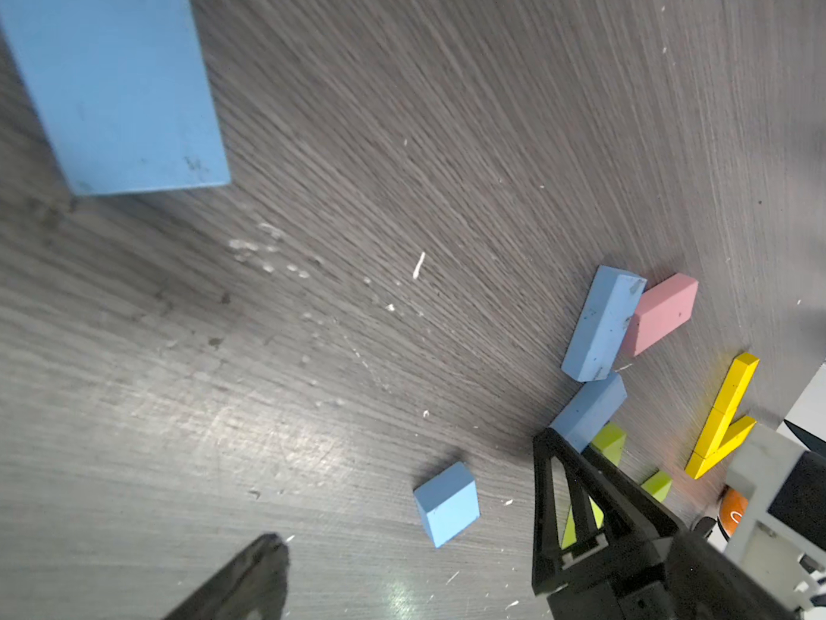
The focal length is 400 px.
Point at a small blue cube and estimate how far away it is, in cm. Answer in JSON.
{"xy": [446, 503], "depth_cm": 19.5}
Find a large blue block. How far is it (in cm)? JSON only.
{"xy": [117, 88], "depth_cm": 7.6}
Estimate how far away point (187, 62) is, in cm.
8.1
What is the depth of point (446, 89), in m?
0.129
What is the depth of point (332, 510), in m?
0.174
